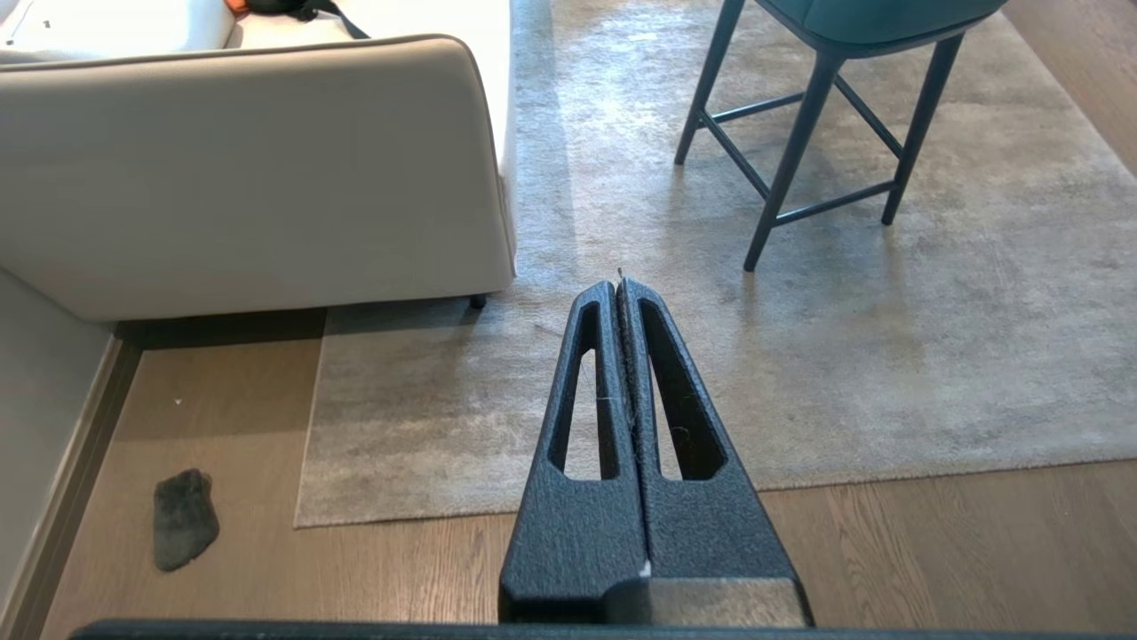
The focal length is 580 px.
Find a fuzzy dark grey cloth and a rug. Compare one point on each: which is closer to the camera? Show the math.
Fuzzy dark grey cloth: at (187, 527), depth ~ 101.8 cm
Rug: at (918, 349), depth ~ 118.6 cm
Depths: 101.8 < 118.6
Closer to the camera: fuzzy dark grey cloth
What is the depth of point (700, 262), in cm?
130.6
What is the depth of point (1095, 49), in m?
1.697
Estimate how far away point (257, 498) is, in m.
1.067
